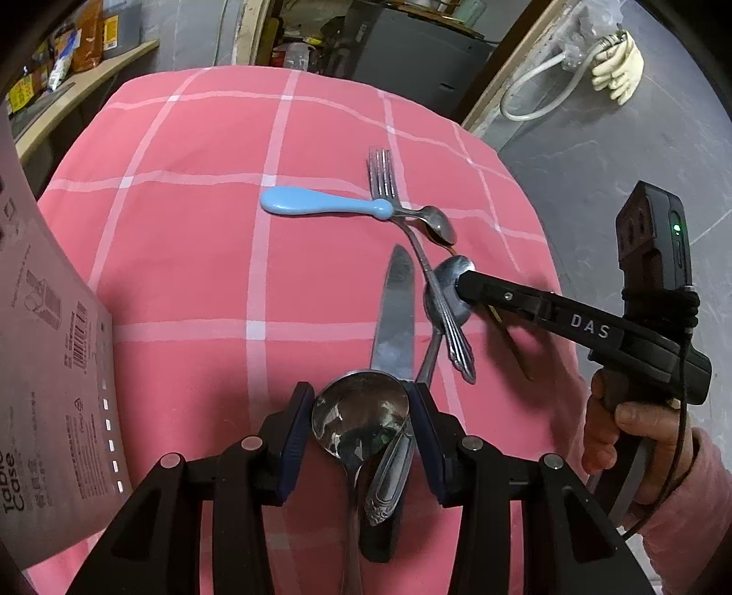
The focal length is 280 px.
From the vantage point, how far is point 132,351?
0.10 meters

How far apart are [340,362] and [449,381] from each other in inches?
2.62

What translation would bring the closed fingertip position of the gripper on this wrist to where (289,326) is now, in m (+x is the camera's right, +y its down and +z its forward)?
(-0.035, -0.031, 0.007)

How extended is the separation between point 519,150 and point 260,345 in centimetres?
94.1

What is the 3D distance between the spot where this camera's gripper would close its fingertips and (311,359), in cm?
2.9

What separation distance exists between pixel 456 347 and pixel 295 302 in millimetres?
99

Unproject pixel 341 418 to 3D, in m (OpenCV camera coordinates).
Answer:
(-0.009, 0.043, 0.115)

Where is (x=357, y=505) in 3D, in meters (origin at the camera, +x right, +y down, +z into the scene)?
(-0.002, 0.090, 0.114)

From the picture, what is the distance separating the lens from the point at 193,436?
0.336 feet

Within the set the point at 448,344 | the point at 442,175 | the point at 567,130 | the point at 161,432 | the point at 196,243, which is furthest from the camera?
the point at 567,130

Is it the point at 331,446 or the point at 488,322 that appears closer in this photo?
the point at 331,446

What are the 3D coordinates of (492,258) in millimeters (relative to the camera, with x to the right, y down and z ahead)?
(109, -51, 214)

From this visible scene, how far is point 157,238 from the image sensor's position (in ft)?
0.41

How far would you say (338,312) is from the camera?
150 millimetres

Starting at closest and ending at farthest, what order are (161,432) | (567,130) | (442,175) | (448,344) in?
1. (161,432)
2. (448,344)
3. (442,175)
4. (567,130)

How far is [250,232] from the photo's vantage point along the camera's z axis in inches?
5.81

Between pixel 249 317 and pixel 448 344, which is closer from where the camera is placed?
pixel 249 317

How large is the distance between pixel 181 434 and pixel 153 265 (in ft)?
0.30

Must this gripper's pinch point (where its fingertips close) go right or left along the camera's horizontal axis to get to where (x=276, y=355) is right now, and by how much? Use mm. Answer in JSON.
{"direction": "left", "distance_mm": 41}

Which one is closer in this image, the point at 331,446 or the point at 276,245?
the point at 331,446

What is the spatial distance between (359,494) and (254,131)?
0.24 metres

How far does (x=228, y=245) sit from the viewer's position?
0.14 metres

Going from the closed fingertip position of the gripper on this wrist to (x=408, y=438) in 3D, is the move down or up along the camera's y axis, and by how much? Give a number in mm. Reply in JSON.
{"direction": "down", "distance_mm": 22}

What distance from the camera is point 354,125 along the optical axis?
8.21 inches

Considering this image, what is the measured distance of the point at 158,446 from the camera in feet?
0.31

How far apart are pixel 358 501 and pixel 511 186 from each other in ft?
1.21

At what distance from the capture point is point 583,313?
0.10 m
